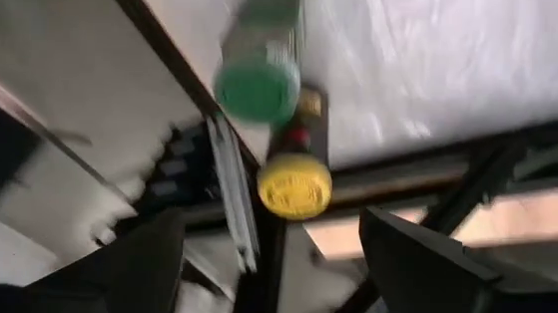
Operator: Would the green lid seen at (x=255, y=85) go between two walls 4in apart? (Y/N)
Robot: Y
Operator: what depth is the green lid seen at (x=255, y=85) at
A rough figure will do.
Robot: The green lid seen at (x=255, y=85) sits about 17cm away.
